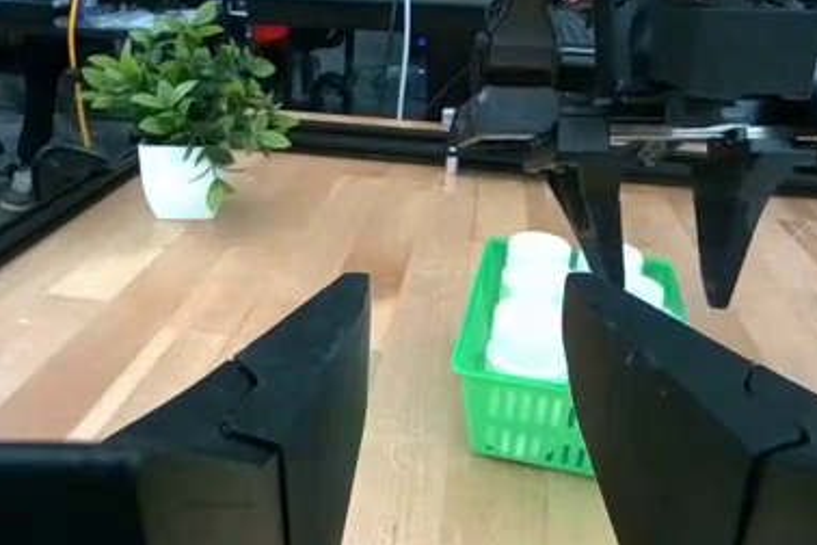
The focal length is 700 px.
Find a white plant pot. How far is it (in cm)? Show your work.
Location: (178, 178)
Opposite edges: (143, 182), (210, 182)
Size in the image = 210 - 143 = 67 px
True size: about 5.9 cm
Distance from the camera = focal length * true size / size in the image = 700 * 5.9 / 67 = 61.6 cm
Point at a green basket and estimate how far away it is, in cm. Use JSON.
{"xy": [519, 411], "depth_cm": 32.5}
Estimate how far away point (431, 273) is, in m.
0.532
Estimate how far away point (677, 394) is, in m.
0.069
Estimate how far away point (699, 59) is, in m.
0.259
